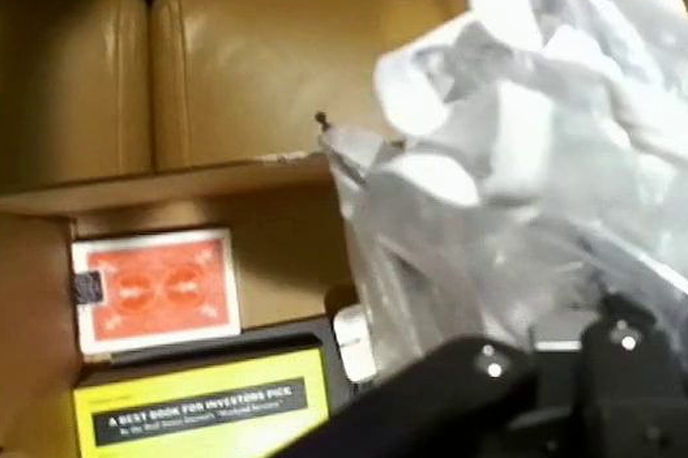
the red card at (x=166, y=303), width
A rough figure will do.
Approx. 3 inches
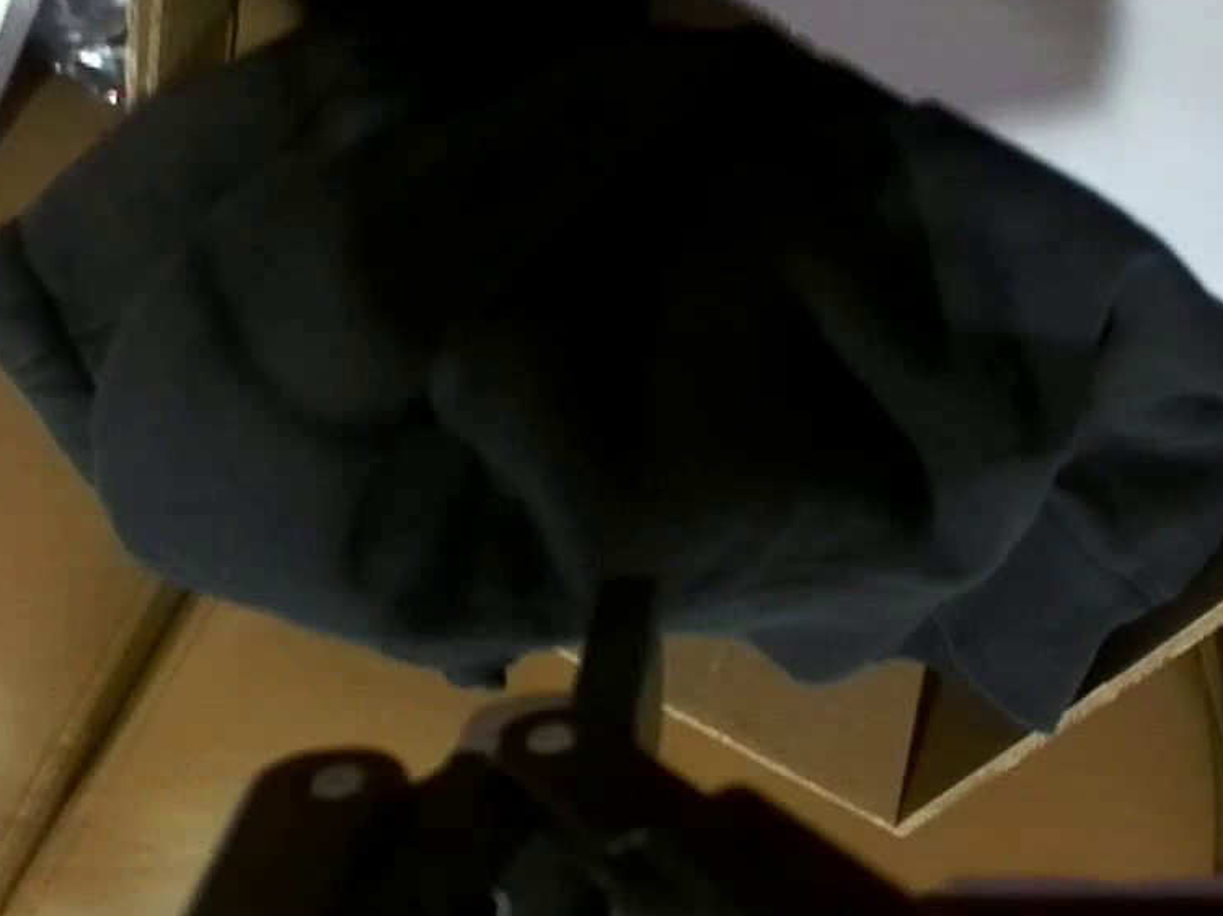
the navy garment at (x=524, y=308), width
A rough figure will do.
Approx. 7 inches
